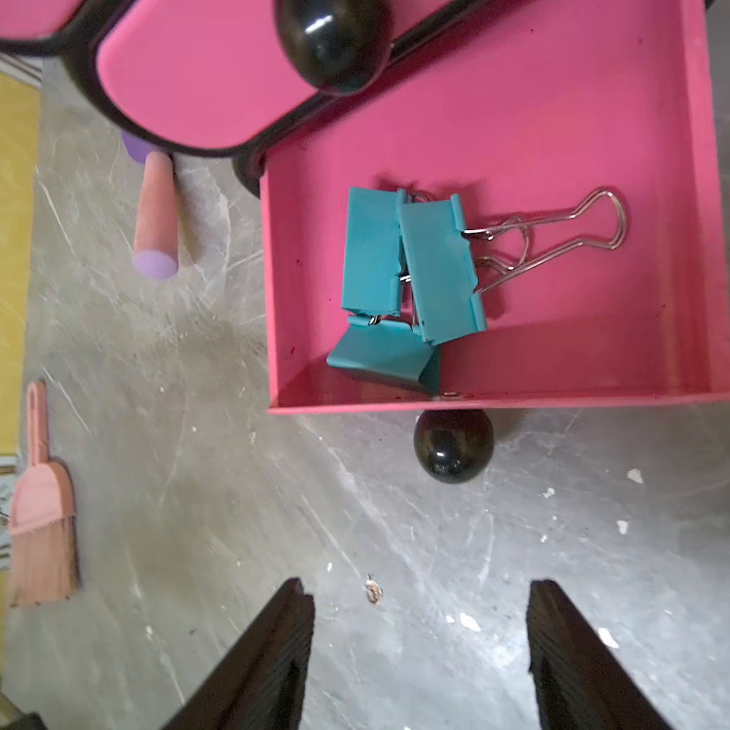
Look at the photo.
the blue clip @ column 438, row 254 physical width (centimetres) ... 2.5
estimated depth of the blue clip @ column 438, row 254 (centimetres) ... 16.0
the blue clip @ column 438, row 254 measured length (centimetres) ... 5.1
